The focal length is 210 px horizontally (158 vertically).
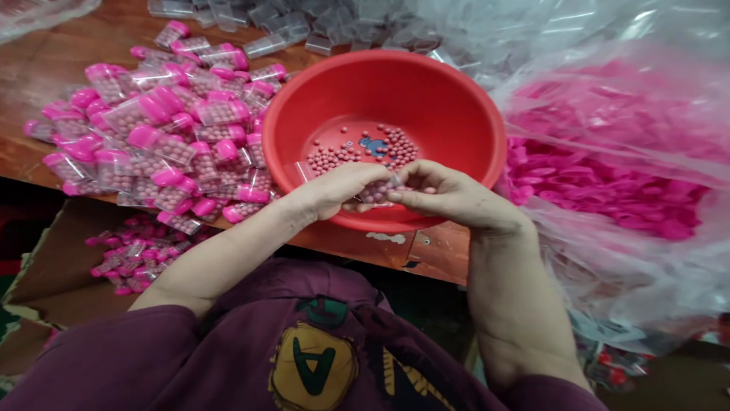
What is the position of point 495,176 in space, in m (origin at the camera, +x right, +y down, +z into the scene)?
(0.171, -0.053, 0.341)

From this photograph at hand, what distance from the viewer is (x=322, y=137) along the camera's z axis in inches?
15.21

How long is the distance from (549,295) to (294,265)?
1.138 ft

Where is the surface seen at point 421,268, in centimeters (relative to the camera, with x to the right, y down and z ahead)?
(9.9, 15.3, 41.3)

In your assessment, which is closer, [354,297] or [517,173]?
[354,297]

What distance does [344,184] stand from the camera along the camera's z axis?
0.20 m

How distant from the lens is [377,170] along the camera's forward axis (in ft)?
0.75

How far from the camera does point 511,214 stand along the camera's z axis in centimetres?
24.8

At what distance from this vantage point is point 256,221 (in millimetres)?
202

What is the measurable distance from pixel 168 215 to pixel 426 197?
1.262 feet

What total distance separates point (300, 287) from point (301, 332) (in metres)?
0.14

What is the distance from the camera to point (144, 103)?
0.20 metres

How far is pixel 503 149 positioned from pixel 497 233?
17.6 cm

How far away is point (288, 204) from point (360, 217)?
0.11m

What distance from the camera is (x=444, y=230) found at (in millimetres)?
443

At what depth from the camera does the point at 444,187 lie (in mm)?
253

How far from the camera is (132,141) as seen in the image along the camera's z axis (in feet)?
0.62

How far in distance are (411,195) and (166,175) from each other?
315 mm

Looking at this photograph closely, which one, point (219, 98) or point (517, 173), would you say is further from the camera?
point (517, 173)

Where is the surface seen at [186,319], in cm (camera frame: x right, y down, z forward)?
(-17.2, 14.9, 16.2)
